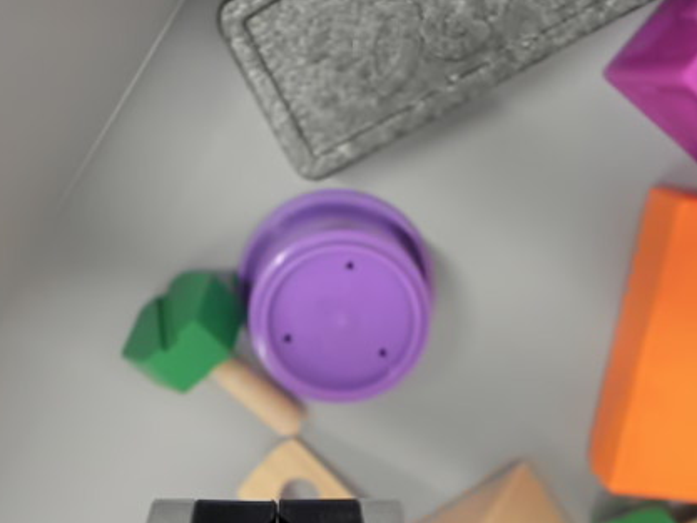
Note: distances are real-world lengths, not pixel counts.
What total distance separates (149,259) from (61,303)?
0.03m

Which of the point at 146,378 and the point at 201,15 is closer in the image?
the point at 201,15

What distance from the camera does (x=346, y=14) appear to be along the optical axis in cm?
21.5

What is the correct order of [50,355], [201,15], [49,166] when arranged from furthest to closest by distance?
[50,355] → [201,15] → [49,166]

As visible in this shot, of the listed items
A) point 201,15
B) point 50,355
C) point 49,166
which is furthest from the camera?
point 50,355

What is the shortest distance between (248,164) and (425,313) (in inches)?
2.68

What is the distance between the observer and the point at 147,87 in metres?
0.24

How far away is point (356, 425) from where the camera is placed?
269mm

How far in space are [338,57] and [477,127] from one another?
0.173 ft

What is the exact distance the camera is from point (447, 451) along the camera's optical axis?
0.896 ft

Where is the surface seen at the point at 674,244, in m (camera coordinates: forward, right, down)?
(0.241, 0.090, -0.004)

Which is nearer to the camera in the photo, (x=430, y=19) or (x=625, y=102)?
(x=430, y=19)

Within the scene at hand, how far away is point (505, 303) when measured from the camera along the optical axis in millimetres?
263

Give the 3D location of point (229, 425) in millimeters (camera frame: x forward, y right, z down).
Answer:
(265, -38, 52)

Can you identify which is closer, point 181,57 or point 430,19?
point 430,19

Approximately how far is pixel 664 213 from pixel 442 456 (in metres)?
0.10

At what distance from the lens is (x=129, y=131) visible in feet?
0.79

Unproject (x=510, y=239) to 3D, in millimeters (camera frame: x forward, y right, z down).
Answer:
(258, 49, -6)

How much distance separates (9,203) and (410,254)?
0.369ft

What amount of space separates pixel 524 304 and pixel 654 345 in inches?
1.52

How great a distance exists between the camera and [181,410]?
0.26m

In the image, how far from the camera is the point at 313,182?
0.25 meters

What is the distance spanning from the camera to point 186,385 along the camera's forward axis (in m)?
0.23
